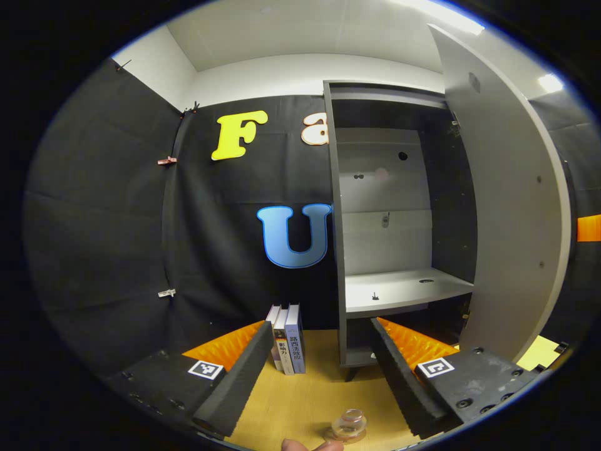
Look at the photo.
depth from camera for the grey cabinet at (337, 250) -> 38.8 cm.
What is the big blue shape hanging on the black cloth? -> A letter U
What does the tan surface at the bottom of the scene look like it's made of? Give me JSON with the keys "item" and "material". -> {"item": "tan surface", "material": "wood or wood-look laminate"}
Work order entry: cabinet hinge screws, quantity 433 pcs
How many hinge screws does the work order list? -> 433 pcs
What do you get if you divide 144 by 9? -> Dividing 144 by 9 gives 16.
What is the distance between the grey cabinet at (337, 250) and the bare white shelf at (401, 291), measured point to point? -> 23.1 cm.
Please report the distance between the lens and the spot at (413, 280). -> 50.7 cm.
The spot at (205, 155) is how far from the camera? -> 88.3 cm.
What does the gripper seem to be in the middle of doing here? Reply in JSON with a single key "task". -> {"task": "handling or reaching toward a small clear object on the wooden surface"}
